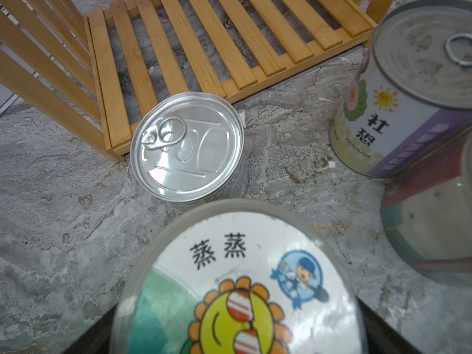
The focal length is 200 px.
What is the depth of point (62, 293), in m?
0.17
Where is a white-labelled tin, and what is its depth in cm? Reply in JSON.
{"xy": [424, 86], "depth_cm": 10.2}
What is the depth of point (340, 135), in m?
0.16
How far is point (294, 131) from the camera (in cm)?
19.3
